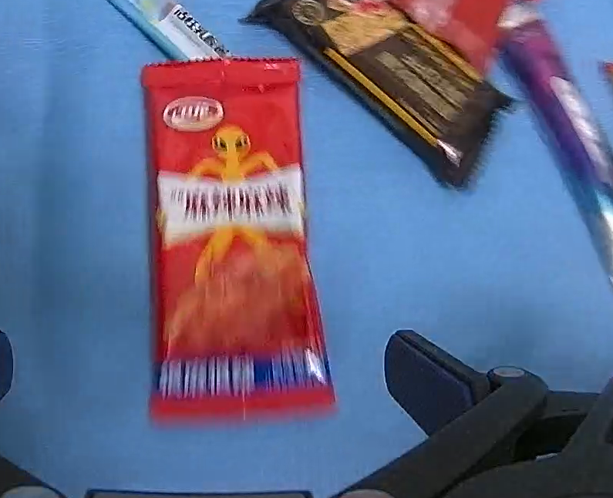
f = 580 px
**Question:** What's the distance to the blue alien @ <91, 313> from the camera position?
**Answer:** I don't see the blue alien anywhere in the frame.

**Question:** Point to a black bar.
**Answer:** <385, 61>

**Question:** i need the depth for point <540, 449>
**Answer:** Close to 9 centimetres.

**Question:** how far away is the orange alien from the camera in this shot
**Answer:** Roughly 21 centimetres.

**Question:** From the camera, how far is the light blue stick @ <156, 8>?
**Answer:** Estimated at 23 centimetres.

